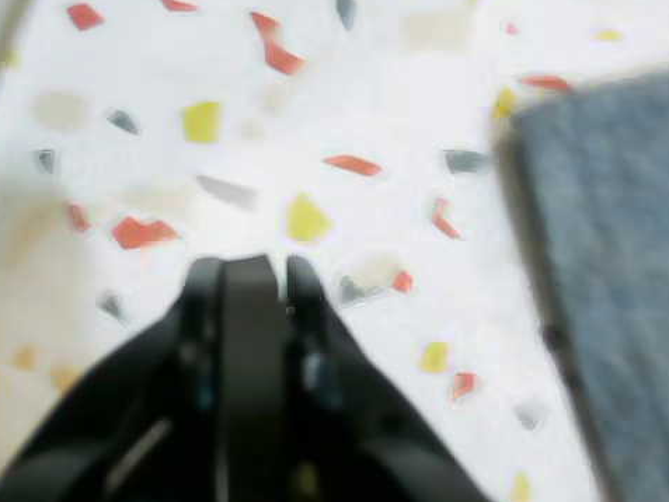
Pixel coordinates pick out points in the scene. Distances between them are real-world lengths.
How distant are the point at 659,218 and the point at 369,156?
7.0 centimetres

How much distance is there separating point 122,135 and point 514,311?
0.10 meters

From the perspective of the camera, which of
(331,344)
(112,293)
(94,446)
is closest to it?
(94,446)

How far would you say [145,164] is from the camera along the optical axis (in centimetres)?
19.0

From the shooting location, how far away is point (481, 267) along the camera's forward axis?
188 millimetres

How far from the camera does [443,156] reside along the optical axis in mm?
197

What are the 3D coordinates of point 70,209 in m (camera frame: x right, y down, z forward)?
(-0.065, -0.010, 0.183)

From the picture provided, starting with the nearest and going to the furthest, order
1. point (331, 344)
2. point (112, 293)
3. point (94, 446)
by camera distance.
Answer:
1. point (94, 446)
2. point (331, 344)
3. point (112, 293)

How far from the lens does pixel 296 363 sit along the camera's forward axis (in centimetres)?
9.7

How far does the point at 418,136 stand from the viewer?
198 mm

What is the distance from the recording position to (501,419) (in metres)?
0.18

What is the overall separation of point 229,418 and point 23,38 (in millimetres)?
143

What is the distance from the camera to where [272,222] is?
189 mm

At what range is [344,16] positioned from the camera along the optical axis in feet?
0.68

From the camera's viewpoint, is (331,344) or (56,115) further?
(56,115)

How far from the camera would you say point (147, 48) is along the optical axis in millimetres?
199

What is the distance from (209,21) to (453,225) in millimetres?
82

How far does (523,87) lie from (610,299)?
5.7 cm

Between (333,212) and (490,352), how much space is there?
50 millimetres

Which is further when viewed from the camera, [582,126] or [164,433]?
[582,126]

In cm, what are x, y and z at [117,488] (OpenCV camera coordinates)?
(-2.2, 2.4, 7.4)

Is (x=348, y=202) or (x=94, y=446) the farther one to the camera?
(x=348, y=202)

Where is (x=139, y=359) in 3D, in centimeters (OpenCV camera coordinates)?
(-2.5, 1.4, 9.3)
